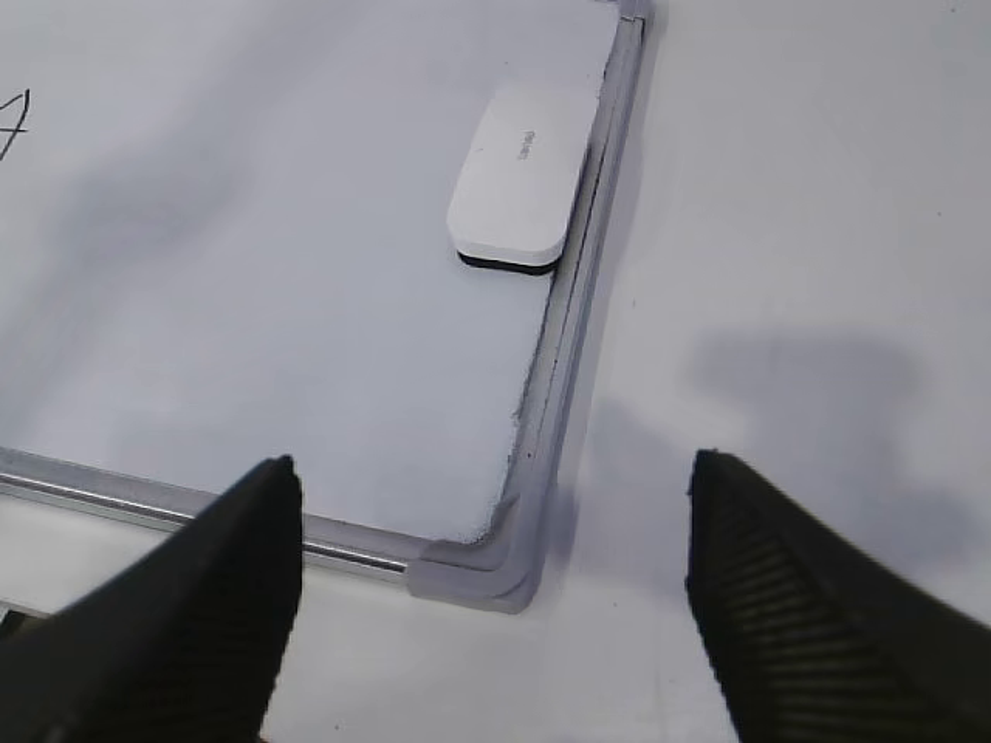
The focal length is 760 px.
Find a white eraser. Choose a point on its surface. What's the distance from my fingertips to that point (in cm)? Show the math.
Where the fingertips would meet: pixel (491, 502), depth ≈ 12.1 cm
White eraser: pixel (521, 171), depth ≈ 40.1 cm
Forward = object depth − fingertip depth = 40.1 − 12.1 = 28.0 cm
Right of the fingertips ≈ 1.3 cm
Down from the fingertips ≈ -11.6 cm
Total distance = √(forward² + right² + down²) = √(28.0² + 1.3² + (-11.6)²) = 30.3 cm
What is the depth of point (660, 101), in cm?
49.1
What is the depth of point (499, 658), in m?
0.298
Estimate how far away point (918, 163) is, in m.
0.446
